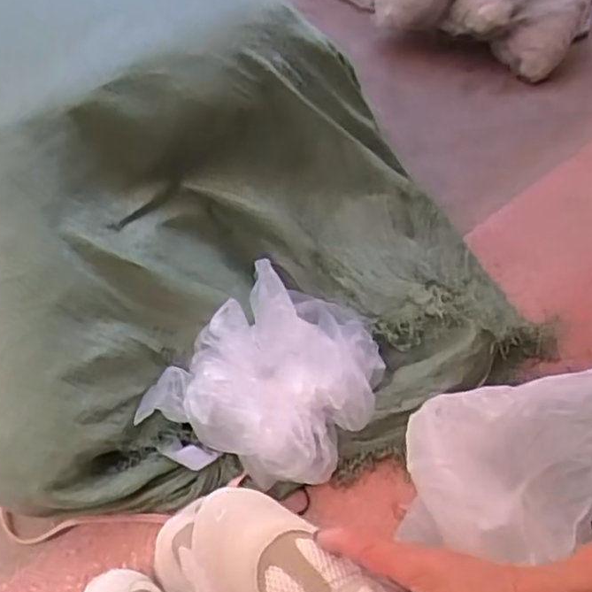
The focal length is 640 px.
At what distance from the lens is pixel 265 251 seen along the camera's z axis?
803mm

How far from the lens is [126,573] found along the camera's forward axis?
23.86 inches

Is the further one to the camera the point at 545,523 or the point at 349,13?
the point at 349,13

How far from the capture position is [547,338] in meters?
0.90

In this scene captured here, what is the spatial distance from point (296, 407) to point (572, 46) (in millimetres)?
1132

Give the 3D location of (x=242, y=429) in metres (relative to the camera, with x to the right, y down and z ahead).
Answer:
(-0.054, 0.131, 0.639)

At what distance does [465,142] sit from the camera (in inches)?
46.69

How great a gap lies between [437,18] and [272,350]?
0.97 m

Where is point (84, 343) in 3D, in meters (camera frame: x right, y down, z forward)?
(-0.202, 0.045, 0.603)

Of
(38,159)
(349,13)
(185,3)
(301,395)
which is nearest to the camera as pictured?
(38,159)

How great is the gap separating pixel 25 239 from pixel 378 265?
0.43 m

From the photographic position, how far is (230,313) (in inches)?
26.44

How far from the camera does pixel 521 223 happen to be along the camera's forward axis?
105.3 centimetres

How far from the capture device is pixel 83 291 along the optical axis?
62.7 cm

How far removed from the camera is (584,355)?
3.056 ft

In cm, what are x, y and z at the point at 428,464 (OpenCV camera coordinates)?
(9.7, 12.4, 49.2)

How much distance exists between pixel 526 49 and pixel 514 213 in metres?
0.49

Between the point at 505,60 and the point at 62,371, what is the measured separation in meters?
1.18

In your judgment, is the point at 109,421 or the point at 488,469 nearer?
the point at 488,469

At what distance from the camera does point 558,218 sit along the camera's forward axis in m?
1.08

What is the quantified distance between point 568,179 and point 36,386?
0.97 meters

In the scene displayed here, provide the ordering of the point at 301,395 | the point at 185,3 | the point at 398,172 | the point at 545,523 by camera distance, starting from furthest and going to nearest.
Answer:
the point at 398,172
the point at 185,3
the point at 301,395
the point at 545,523
